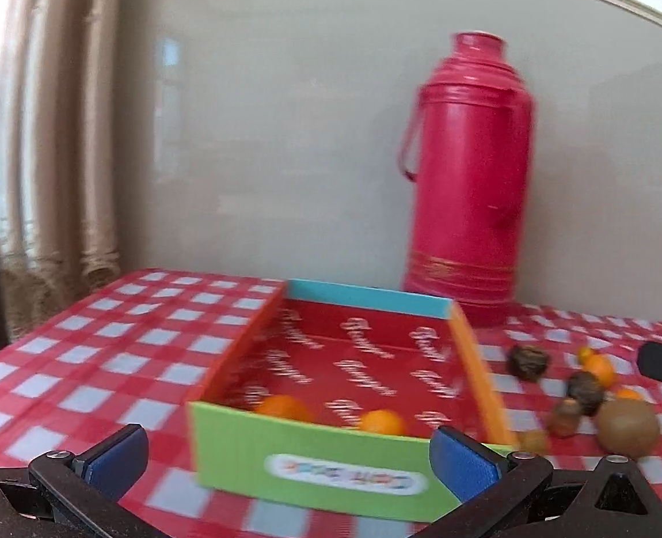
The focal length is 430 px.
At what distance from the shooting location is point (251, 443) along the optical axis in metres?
0.196

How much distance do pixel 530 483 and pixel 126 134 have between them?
73.8 cm

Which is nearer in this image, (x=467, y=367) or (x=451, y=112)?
(x=467, y=367)

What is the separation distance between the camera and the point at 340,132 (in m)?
0.615

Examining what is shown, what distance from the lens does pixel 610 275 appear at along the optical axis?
60.8 centimetres

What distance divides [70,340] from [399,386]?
1.048 ft

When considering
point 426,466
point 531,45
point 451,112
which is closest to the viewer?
point 426,466

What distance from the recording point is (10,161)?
49.8 centimetres

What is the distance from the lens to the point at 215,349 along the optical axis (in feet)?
1.269

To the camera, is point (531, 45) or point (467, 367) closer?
point (467, 367)

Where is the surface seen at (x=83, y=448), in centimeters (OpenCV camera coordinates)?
(-15.8, 11.2, 22.4)

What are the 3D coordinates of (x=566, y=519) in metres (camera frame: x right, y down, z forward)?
(0.045, 0.044, 0.061)

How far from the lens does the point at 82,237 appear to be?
604 millimetres

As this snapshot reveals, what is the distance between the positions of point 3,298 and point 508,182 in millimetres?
753

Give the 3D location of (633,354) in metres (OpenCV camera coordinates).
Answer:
(0.387, 0.092, 0.438)

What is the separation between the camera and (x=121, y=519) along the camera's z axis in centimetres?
6.1

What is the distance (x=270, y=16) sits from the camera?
58.3 cm

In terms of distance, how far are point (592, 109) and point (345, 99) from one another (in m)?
0.393

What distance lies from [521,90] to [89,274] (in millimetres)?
668

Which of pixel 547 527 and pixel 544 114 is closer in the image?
pixel 547 527

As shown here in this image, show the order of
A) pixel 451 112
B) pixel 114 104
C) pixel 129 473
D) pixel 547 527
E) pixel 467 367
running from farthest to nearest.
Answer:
pixel 114 104 → pixel 451 112 → pixel 467 367 → pixel 129 473 → pixel 547 527

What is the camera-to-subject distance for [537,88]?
1.853 feet

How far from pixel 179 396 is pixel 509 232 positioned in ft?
1.291
